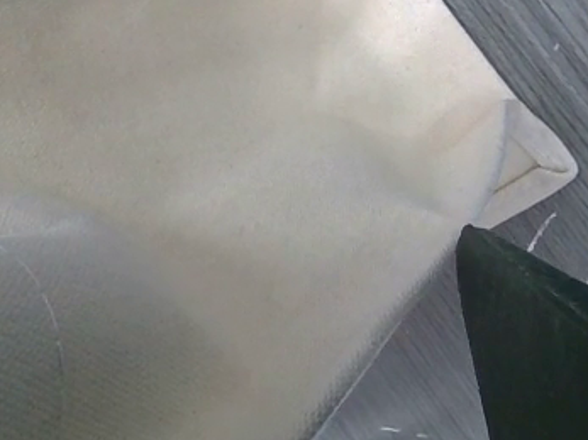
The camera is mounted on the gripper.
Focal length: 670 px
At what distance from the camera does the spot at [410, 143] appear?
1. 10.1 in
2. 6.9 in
1. 10.1 in
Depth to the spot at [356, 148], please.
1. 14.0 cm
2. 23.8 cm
2. 23.8 cm
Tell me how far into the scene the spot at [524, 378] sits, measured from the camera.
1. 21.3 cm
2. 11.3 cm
2. 11.3 cm
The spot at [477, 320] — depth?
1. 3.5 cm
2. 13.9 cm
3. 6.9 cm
2. 13.9 cm
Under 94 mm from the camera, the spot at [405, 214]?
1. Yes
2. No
2. No
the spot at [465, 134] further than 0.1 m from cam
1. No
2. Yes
2. Yes
